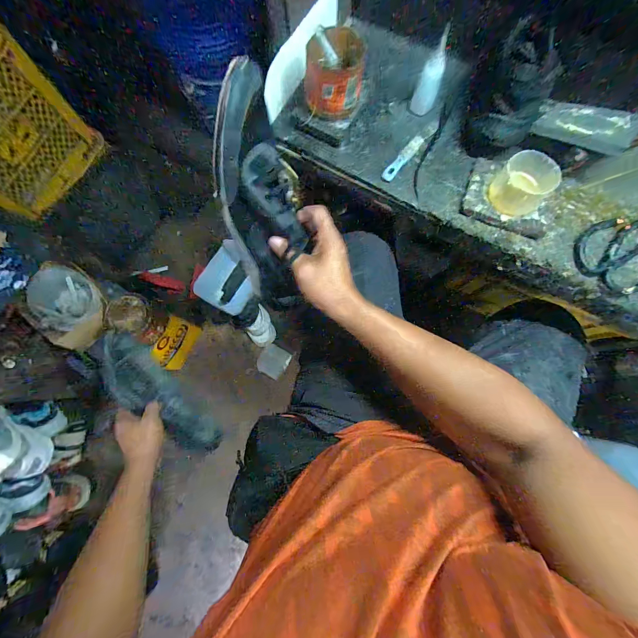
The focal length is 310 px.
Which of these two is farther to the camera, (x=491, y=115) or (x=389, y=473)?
(x=491, y=115)

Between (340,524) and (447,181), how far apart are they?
472 mm

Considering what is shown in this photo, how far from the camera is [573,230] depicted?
1.422 feet

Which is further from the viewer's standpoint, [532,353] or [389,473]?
[532,353]

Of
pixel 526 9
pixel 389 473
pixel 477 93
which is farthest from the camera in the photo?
pixel 477 93

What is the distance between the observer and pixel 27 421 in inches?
28.38

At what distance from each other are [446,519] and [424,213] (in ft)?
1.257

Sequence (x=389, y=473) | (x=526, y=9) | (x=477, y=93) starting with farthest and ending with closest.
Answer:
(x=477, y=93), (x=526, y=9), (x=389, y=473)

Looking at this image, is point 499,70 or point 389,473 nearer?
point 389,473

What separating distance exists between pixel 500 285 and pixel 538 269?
5.1 cm

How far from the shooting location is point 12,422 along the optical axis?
68.8 centimetres

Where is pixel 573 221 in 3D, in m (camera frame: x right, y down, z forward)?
(0.361, -0.139, 0.436)

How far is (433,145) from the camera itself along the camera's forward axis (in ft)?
1.579

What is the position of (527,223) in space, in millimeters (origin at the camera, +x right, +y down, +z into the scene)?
(292, -133, 428)

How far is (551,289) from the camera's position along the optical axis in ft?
1.456

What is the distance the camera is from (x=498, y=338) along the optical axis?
0.500 m

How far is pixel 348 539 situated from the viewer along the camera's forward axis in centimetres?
24.3

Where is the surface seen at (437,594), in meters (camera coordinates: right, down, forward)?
(0.077, 0.179, 0.199)

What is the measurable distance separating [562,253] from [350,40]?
0.406 meters

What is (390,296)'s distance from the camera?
527mm

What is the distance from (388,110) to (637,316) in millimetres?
475

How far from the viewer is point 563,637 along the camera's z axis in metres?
0.156

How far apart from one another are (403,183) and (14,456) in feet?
3.035
